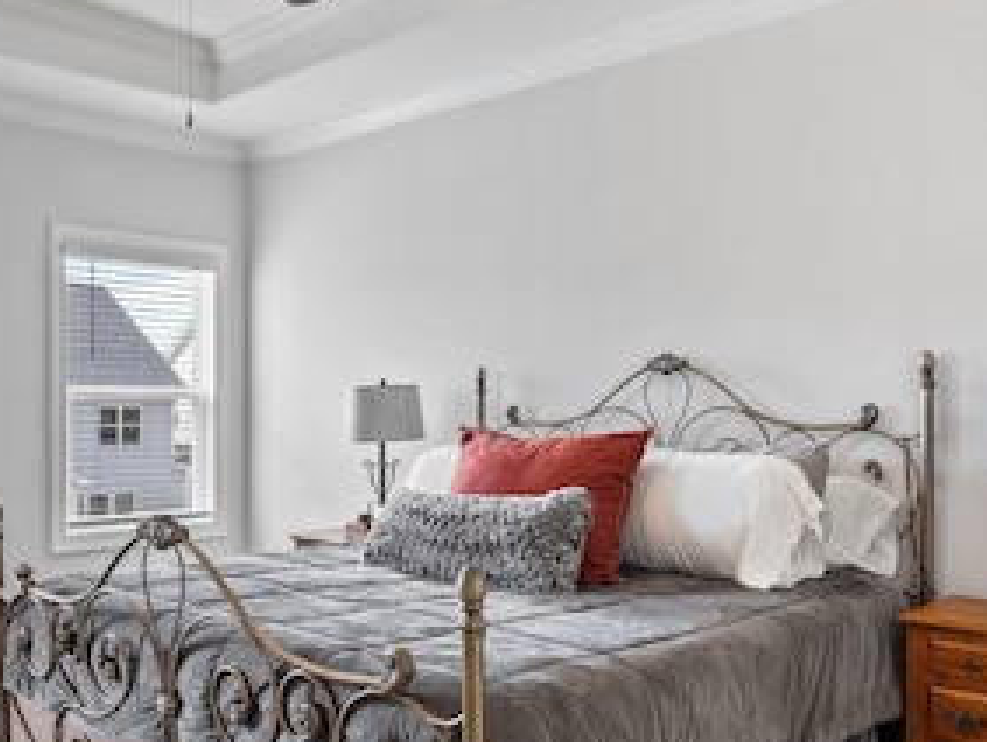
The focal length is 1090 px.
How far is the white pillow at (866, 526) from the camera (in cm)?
338.1
